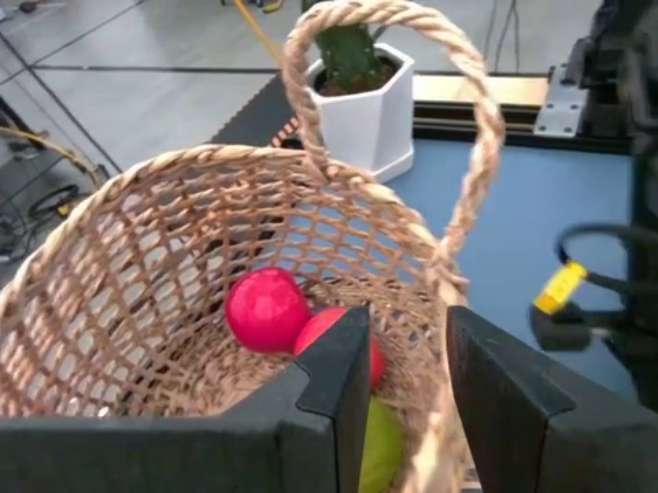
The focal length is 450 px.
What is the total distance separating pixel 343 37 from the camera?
1.623 ft

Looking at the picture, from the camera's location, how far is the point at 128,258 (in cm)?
34.2

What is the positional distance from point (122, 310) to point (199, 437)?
39.9 centimetres

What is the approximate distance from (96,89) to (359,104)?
3.693 metres

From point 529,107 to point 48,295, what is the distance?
0.599 meters

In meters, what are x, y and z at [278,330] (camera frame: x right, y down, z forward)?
(-0.043, 0.074, 0.395)

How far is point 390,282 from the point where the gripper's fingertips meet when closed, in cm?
29.0

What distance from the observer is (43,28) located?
4845 millimetres

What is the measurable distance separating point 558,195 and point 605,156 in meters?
0.091

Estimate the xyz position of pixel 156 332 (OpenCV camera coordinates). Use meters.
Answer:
(-0.167, 0.084, 0.448)

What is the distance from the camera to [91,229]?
29.7 cm

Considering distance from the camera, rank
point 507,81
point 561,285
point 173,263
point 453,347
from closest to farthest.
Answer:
point 453,347, point 561,285, point 173,263, point 507,81

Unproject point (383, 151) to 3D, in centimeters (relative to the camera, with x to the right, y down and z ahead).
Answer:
(7.0, -12.1, 56.2)

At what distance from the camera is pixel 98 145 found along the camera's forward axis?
2826 millimetres

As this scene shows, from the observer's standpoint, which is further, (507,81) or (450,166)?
(507,81)

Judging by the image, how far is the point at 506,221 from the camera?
1.626 ft

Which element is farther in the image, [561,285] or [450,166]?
[450,166]

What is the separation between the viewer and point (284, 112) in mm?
2551

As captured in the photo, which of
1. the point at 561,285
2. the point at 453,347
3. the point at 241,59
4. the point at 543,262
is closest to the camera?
the point at 453,347

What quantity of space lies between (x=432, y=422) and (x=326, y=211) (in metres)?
0.246

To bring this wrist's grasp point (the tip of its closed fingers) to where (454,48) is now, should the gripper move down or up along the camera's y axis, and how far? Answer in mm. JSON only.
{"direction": "up", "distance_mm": 104}

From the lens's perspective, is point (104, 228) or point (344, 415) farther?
point (104, 228)

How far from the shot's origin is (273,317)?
39.3 cm

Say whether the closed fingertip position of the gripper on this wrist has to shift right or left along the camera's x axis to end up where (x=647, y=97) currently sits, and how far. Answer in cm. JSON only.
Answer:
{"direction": "right", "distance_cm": 16.6}

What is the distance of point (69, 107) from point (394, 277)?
3.756 m

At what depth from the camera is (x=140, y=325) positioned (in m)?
0.435

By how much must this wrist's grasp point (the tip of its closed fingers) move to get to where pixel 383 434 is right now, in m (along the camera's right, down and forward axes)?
(0.019, 0.113, 0.200)
